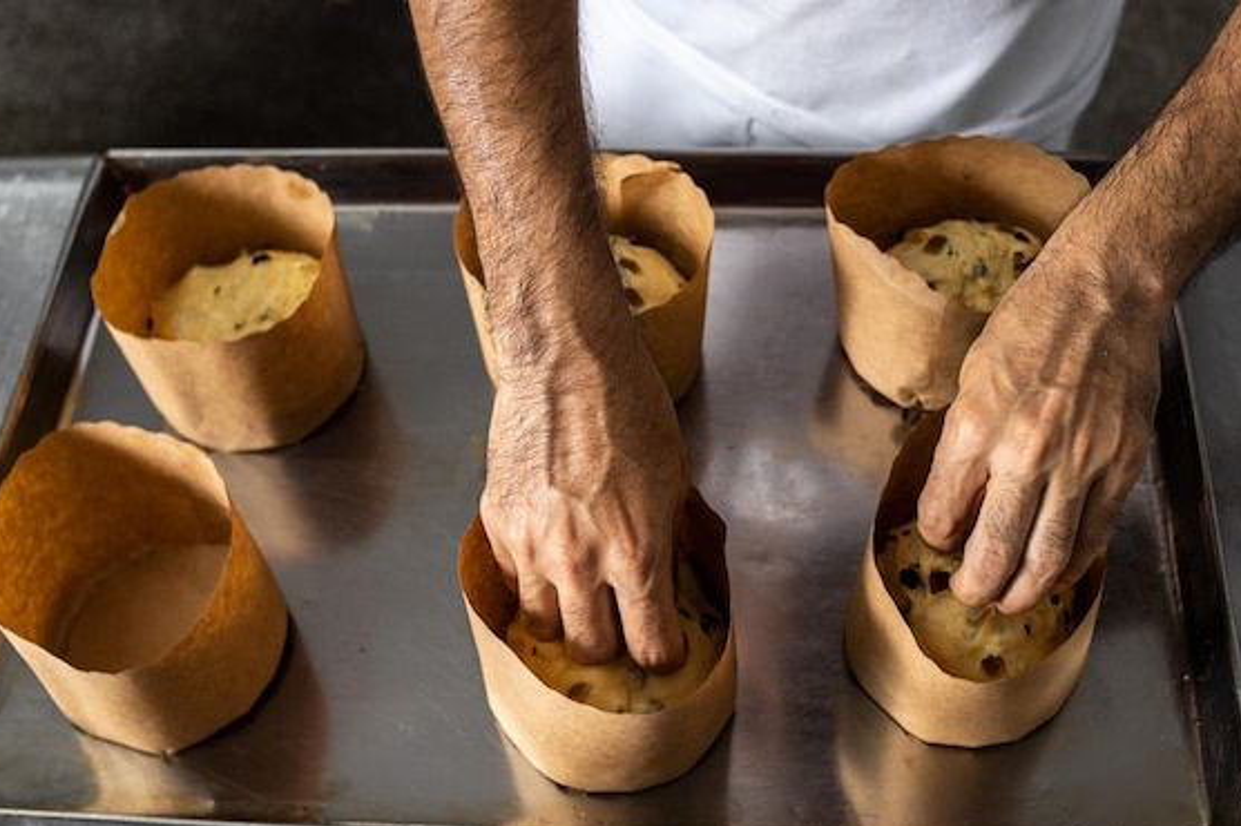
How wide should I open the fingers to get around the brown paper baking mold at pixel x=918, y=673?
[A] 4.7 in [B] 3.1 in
A
